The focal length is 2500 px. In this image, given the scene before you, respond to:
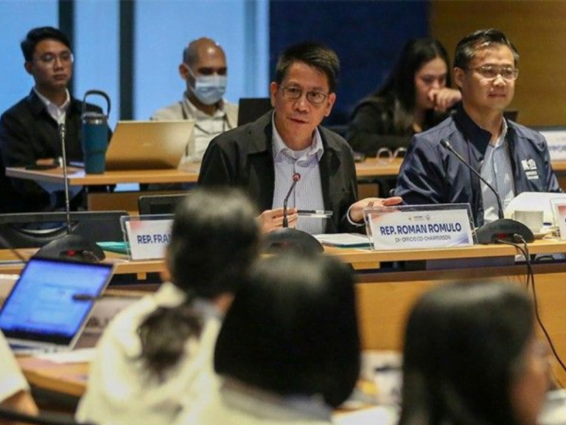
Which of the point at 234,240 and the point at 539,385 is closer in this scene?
the point at 539,385

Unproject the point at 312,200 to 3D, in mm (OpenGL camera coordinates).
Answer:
(93, 38, -7824)

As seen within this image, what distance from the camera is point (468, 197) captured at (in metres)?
7.83

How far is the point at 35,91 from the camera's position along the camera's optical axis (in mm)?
11826

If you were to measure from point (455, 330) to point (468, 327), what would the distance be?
2 centimetres

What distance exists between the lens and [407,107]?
1200 centimetres

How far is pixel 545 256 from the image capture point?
7573mm

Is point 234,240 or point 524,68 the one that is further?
point 524,68

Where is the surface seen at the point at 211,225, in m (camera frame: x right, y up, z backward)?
(-0.11, -0.02, -3.94)

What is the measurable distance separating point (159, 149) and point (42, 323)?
5577 mm

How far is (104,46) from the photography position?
17.3 m

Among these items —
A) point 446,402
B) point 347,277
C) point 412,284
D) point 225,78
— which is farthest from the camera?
point 225,78

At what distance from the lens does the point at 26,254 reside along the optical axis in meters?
6.64

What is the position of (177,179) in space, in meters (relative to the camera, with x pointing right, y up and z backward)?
(-0.44, 0.14, -10.37)

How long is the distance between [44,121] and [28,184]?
495mm

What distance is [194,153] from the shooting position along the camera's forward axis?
11867 millimetres

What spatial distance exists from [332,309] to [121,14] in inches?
553

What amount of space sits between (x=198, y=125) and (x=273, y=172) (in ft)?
14.3

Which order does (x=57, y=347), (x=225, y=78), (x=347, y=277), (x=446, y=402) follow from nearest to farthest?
(x=446, y=402) < (x=347, y=277) < (x=57, y=347) < (x=225, y=78)

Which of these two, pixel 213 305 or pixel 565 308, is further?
pixel 565 308

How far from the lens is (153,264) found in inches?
256

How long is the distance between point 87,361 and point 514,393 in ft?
7.06

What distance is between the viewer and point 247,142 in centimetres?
767
